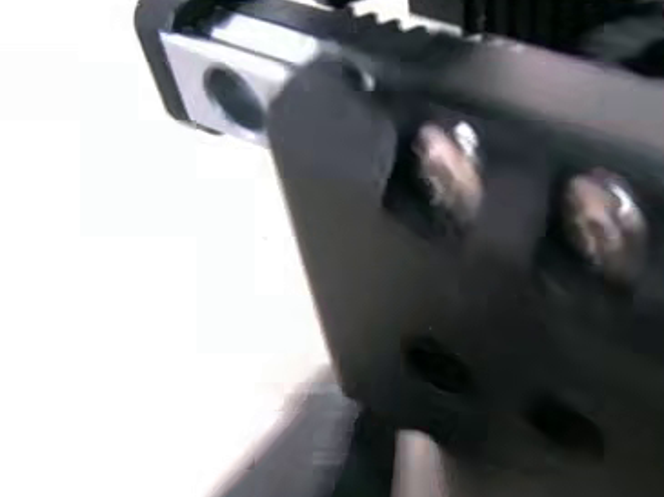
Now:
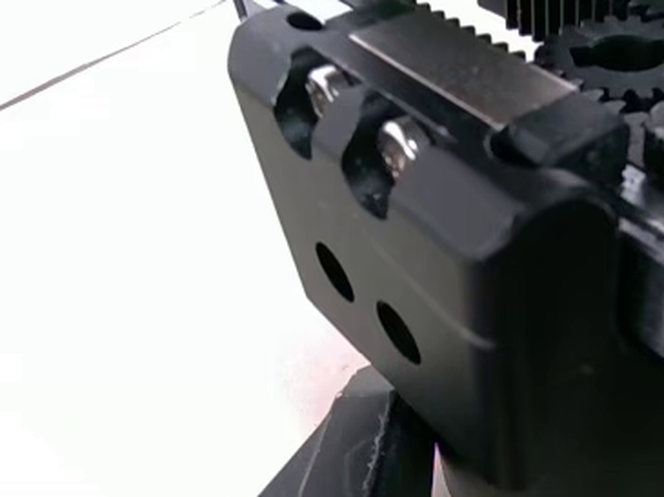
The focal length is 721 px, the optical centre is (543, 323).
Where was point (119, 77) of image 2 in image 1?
out of view
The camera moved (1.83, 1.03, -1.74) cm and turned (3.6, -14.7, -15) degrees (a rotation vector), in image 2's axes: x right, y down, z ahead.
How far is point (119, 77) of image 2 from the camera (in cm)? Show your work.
Same point in image 1: out of view, so can't triangulate
Depth ≈ 18.4 cm
